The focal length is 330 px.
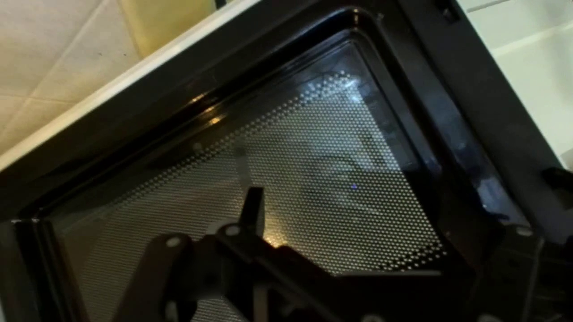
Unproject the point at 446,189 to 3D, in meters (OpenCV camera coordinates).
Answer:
(0.074, 0.013, 0.155)

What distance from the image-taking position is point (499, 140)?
0.454 ft

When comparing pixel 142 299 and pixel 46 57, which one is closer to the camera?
pixel 142 299

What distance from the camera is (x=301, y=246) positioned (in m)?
0.187

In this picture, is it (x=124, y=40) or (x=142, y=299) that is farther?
(x=124, y=40)

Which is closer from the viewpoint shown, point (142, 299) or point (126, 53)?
point (142, 299)

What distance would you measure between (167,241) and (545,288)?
0.420ft

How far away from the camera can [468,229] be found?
0.443 feet

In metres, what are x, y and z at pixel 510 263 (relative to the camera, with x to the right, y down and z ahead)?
(0.061, 0.028, 0.091)

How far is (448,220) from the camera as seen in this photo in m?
0.152

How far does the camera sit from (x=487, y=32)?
66.9 cm

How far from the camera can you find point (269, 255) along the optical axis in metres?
0.094

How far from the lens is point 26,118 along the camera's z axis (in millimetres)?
246

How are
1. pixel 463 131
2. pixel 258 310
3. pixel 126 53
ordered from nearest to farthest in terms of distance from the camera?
pixel 258 310
pixel 463 131
pixel 126 53

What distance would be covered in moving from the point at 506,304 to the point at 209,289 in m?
0.089

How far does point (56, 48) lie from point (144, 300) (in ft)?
0.611

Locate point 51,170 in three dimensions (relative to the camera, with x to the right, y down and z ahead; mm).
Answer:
(-160, 6, 221)

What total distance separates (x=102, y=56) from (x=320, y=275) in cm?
21.4

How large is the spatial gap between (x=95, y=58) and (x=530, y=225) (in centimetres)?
26.0

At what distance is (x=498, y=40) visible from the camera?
2.212 ft

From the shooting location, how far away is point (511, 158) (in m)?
0.137

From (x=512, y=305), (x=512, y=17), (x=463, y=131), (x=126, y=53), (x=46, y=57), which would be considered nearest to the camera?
(x=512, y=305)

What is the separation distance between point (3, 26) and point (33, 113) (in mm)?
91
